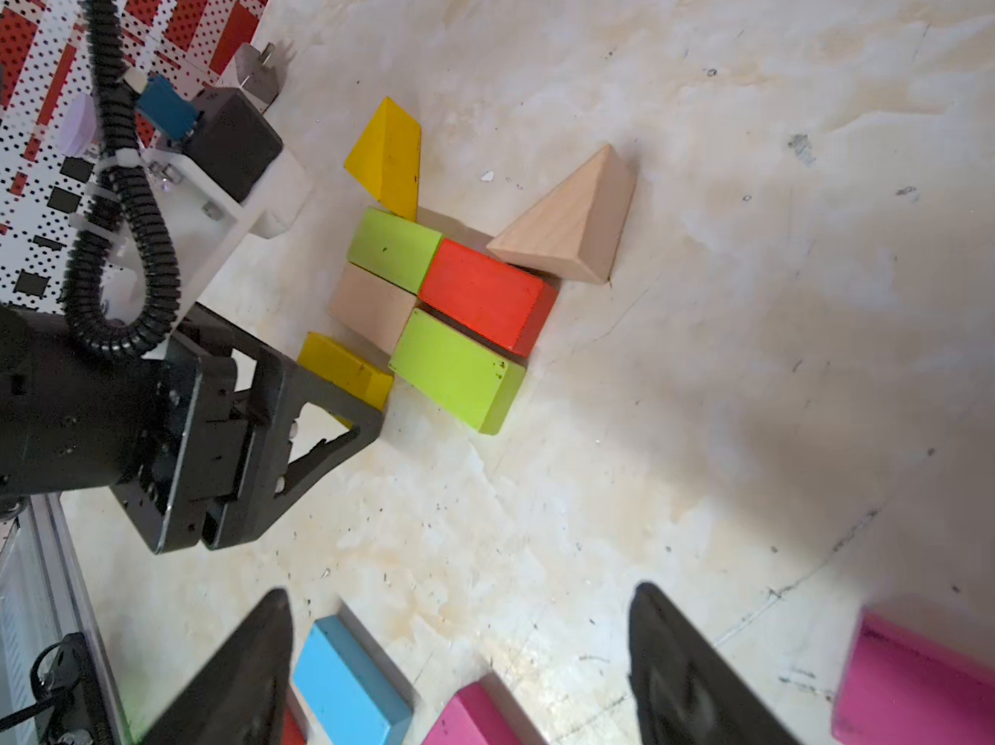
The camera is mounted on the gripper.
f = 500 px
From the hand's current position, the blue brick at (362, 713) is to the left.
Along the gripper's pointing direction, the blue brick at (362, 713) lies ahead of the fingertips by 5.7 centimeters.
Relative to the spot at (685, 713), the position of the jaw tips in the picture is higher.
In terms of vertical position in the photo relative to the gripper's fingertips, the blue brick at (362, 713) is further down.
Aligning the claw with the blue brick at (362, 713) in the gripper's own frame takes 3.6 centimeters left and 13.2 centimeters down.
